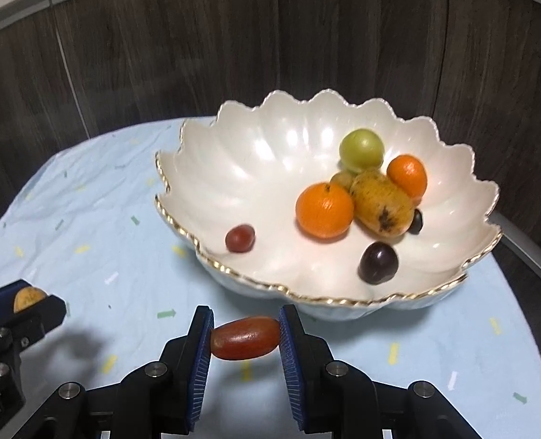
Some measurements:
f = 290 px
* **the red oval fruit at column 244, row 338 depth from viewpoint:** 10.5cm
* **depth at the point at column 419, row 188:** 24.1cm
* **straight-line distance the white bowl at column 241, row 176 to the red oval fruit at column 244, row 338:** 21.2cm
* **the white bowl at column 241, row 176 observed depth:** 29.7cm
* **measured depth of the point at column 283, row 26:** 54.4cm
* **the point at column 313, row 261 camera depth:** 21.9cm
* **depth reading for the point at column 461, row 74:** 30.3cm
